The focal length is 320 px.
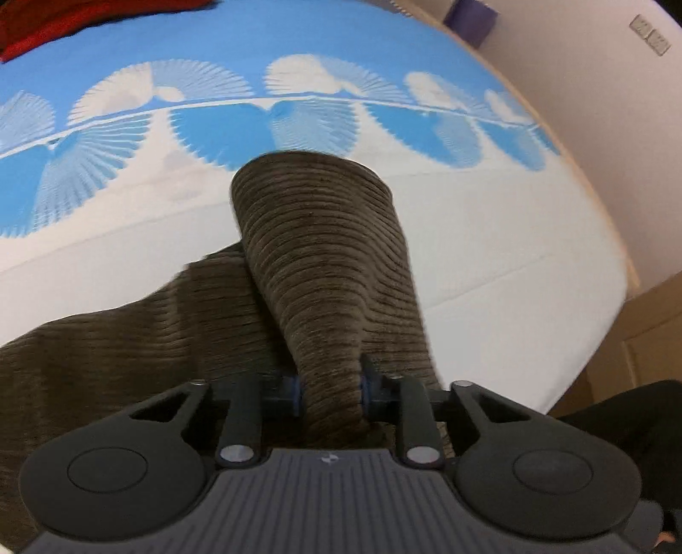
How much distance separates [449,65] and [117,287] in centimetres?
95.8

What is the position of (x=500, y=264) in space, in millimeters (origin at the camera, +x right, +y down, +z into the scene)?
(239, -27, 410)

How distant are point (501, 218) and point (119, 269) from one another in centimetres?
52.8

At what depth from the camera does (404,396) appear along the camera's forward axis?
0.291ft

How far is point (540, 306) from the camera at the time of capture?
16.04 inches

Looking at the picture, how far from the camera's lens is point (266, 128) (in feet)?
1.246

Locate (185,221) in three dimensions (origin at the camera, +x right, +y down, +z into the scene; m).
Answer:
(-0.147, -0.062, 0.291)

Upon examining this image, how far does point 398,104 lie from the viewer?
510 millimetres

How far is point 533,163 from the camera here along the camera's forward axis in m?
0.612

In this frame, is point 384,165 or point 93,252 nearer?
point 93,252

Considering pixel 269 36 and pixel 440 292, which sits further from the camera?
pixel 269 36

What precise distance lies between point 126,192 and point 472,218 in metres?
0.455

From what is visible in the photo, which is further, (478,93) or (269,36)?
(478,93)

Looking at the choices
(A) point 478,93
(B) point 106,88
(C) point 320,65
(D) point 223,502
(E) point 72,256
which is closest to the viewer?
(D) point 223,502

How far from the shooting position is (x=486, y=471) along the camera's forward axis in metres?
0.051

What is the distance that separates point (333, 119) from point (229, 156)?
0.580ft

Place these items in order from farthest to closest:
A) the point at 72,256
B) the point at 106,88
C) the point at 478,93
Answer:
the point at 478,93 → the point at 106,88 → the point at 72,256

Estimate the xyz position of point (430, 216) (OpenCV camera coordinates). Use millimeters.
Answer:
(128, -88, 400)

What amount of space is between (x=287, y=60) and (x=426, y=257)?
1.439 ft

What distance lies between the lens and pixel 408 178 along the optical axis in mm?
419

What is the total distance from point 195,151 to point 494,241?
0.425 metres

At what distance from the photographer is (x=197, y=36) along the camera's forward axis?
0.450 m

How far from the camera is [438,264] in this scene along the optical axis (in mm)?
365
